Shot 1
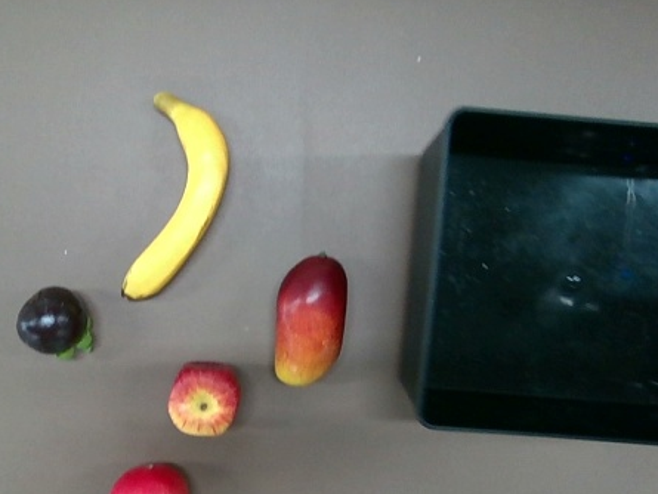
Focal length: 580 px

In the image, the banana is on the left.
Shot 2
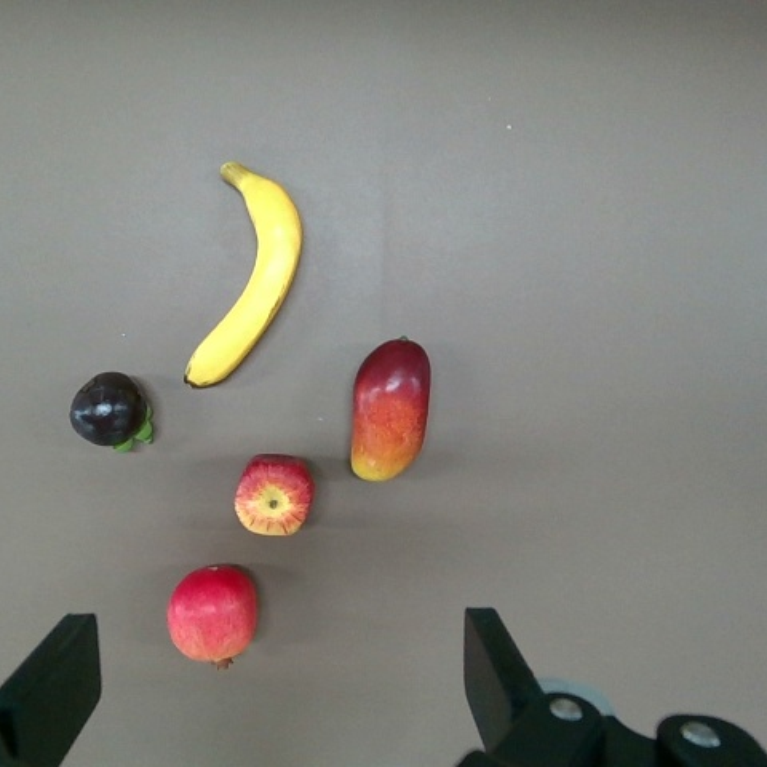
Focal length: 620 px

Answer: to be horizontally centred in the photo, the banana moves right.
